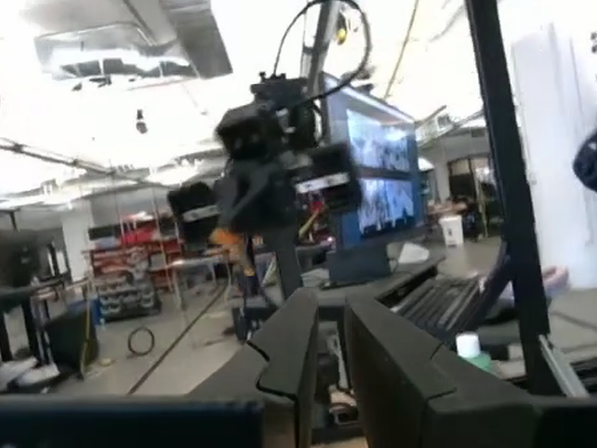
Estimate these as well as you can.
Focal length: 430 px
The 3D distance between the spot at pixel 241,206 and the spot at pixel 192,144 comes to 5.01 m.
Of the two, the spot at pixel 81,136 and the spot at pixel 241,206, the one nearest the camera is the spot at pixel 241,206.
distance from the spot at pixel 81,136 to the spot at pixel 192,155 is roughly 1.29 m
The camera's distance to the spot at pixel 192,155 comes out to 5.17 m.
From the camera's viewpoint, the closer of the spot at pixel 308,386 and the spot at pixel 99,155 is the spot at pixel 308,386.
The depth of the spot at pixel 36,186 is 4.87 m.
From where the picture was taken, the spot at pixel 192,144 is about 5.13 m away.
